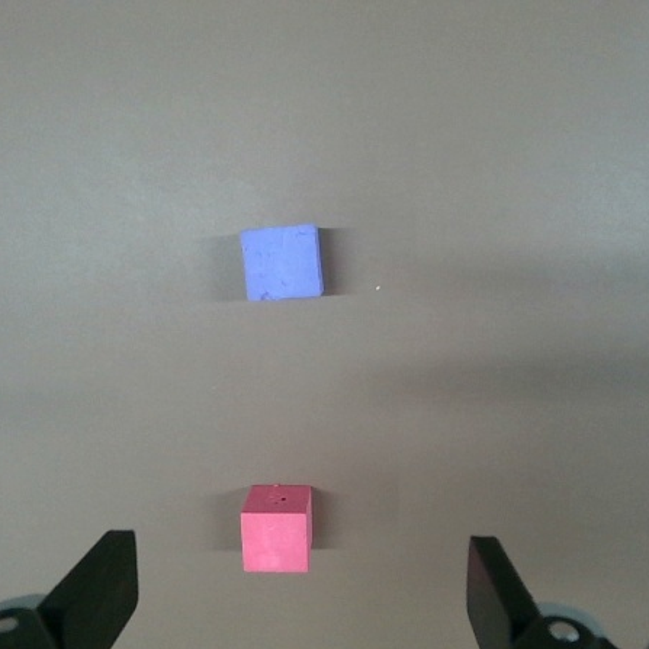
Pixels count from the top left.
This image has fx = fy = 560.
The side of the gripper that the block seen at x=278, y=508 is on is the left.
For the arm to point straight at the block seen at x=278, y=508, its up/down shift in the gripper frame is 0.110 m down.
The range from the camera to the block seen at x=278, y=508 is 0.516 m.
